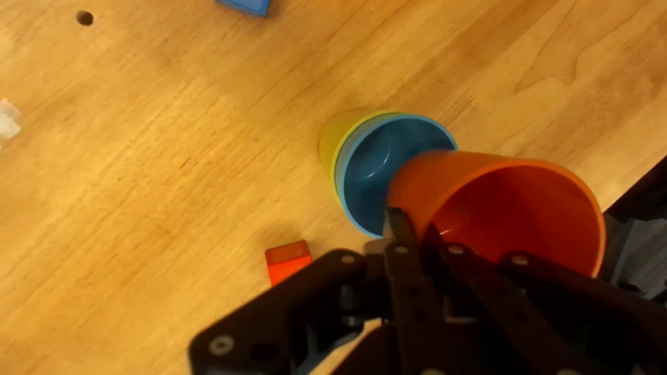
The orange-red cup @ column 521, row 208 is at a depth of 20 centimeters.
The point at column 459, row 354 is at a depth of 8 centimeters.
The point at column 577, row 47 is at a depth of 34 centimeters.
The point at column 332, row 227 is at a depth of 34 centimeters.
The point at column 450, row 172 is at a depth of 16 centimeters.
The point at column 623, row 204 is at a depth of 99 centimeters.
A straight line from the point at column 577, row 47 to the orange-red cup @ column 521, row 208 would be 23 centimeters long.
